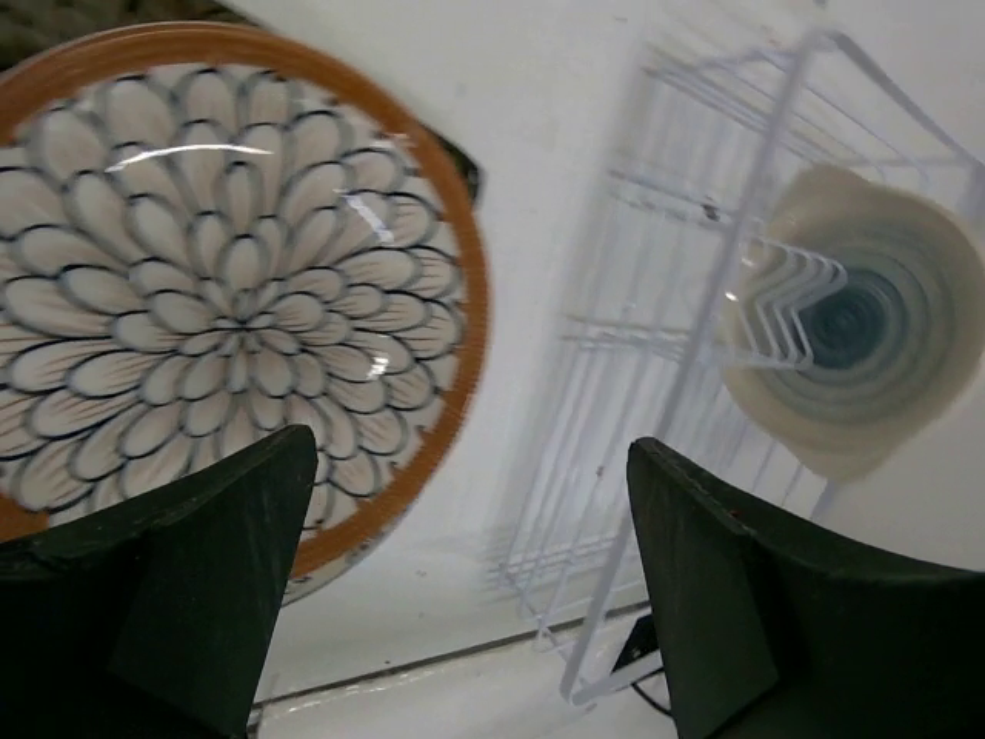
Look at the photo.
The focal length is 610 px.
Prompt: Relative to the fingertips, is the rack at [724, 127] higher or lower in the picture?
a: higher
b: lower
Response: a: higher

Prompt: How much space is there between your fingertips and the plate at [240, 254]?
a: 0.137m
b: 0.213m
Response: a: 0.137m

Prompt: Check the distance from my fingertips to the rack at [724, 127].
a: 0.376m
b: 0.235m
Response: a: 0.376m

